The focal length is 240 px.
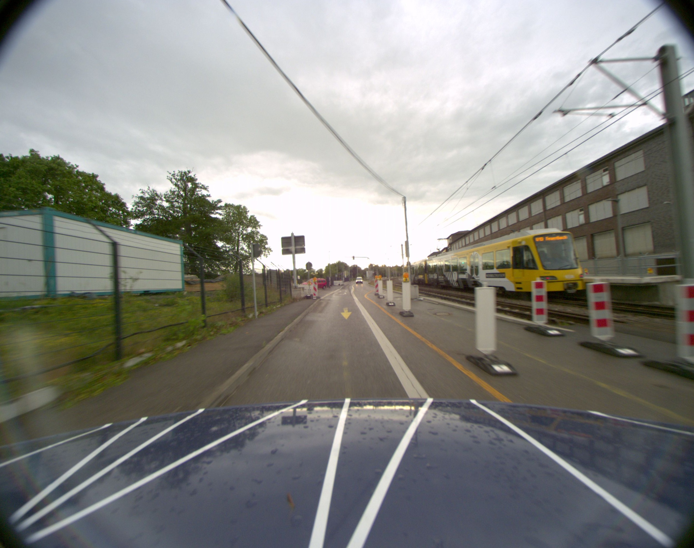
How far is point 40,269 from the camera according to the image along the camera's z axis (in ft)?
24.4

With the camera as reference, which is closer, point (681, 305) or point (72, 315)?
point (681, 305)

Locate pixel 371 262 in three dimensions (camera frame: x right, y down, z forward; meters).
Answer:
(5.53, -3.37, 59.15)

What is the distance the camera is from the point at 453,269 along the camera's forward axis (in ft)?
74.7

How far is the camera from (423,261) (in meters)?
32.0

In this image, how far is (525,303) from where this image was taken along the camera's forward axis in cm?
1293

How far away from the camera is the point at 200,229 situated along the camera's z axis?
2028 inches

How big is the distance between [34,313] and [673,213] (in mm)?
16859

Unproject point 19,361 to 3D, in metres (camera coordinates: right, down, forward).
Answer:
(-5.17, 1.33, 3.82)

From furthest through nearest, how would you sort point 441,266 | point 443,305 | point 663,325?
point 441,266 > point 443,305 > point 663,325

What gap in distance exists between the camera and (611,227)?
33.1 m

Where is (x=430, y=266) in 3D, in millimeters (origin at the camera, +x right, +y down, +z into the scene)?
(10087, -1199, 29948)

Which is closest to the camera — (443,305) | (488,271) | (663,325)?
(663,325)

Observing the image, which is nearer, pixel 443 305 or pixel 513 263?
pixel 443 305

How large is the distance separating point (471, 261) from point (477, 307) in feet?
55.5

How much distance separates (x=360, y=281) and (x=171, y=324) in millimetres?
61445

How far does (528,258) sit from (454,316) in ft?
26.6

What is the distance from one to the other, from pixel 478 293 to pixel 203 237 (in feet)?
150

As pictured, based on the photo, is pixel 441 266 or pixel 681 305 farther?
pixel 441 266

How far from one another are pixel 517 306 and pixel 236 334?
1191 centimetres

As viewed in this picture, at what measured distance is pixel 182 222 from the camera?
143ft

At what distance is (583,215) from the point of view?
122 feet

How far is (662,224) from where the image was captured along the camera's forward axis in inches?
1083
